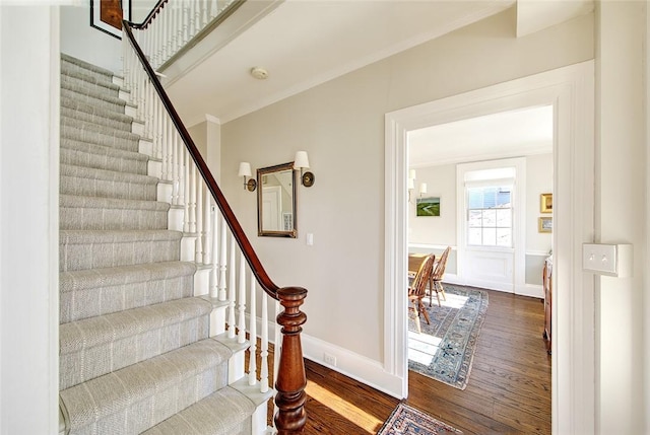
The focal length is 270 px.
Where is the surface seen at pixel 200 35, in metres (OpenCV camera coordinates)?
(-1.03, -1.51, 2.21)

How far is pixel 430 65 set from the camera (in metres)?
1.86

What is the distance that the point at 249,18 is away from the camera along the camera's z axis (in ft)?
5.92

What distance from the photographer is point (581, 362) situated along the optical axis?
1388 millimetres

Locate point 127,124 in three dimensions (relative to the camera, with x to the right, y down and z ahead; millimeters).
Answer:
(-1857, -878, 2500)

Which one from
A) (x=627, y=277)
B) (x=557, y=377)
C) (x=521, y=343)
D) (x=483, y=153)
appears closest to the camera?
(x=627, y=277)

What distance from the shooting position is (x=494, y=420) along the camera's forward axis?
1.75 m

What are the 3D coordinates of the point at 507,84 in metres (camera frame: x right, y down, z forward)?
(1.08, -0.79, 1.58)

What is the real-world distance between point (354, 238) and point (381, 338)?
31.8 inches

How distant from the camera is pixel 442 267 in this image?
4023 mm

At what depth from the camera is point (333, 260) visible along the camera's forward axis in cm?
238

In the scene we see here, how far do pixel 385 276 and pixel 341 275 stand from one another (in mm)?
435

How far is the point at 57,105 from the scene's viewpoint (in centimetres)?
46

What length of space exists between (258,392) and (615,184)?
6.70 feet

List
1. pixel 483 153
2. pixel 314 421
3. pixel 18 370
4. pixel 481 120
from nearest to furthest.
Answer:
pixel 18 370 → pixel 314 421 → pixel 481 120 → pixel 483 153

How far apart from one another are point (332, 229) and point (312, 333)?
40.5 inches

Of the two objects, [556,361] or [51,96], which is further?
[556,361]

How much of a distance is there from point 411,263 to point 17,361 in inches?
153

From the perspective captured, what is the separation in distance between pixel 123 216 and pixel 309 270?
153cm

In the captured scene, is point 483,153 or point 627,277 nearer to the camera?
point 627,277

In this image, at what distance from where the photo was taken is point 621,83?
1.24m

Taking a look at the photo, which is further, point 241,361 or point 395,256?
point 395,256

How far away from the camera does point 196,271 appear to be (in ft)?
5.62
